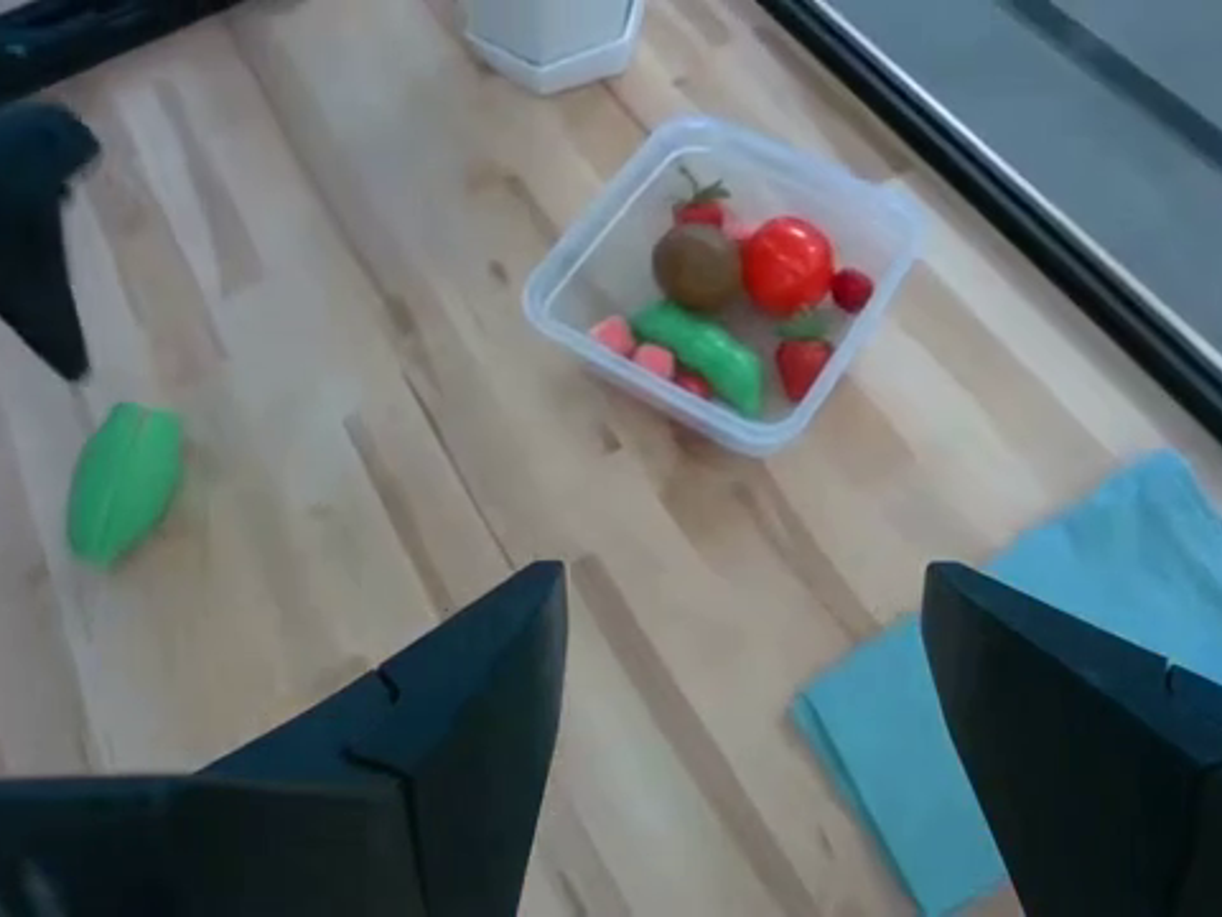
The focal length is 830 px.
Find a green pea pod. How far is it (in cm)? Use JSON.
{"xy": [706, 347], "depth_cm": 45.7}
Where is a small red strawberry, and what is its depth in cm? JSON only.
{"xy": [701, 207], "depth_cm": 50.7}
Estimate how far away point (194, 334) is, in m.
0.521
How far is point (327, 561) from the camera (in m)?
0.447
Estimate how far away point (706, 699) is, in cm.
40.0
